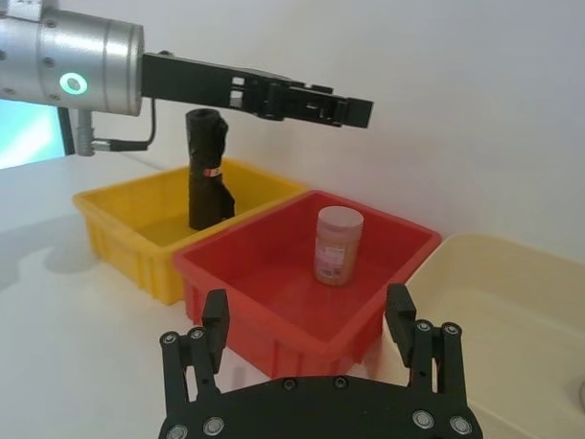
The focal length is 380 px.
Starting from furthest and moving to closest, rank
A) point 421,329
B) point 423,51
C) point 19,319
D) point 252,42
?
point 252,42, point 423,51, point 19,319, point 421,329

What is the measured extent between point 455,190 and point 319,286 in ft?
0.63

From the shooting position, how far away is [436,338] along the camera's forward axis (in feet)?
0.48

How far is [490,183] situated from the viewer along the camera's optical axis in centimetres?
40.7

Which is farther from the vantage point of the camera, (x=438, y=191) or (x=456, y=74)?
(x=438, y=191)

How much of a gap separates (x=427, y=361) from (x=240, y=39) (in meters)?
0.53

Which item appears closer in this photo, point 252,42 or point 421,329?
point 421,329

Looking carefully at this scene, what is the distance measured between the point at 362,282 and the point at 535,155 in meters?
0.22

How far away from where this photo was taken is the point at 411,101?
1.404 feet

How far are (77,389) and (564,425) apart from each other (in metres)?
0.40

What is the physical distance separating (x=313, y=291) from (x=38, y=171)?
52.8 cm

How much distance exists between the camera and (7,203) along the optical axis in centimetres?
53.7

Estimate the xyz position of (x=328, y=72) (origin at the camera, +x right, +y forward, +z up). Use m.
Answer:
(0.046, 0.478, 0.188)

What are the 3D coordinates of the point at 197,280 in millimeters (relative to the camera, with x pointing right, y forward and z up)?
(-81, 319, -52)

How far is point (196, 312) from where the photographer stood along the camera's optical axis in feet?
1.17

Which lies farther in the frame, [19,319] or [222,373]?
[19,319]

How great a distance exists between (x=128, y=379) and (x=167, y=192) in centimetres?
28.0

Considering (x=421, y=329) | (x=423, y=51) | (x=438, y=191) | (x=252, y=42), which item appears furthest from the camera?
(x=252, y=42)

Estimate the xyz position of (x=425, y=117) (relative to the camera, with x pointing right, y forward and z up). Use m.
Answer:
(0.150, 0.425, 0.116)

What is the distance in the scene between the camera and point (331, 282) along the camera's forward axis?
1.417 feet

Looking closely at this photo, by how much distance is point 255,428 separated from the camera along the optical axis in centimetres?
10.0

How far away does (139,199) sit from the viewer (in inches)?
19.69

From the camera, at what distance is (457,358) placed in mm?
139
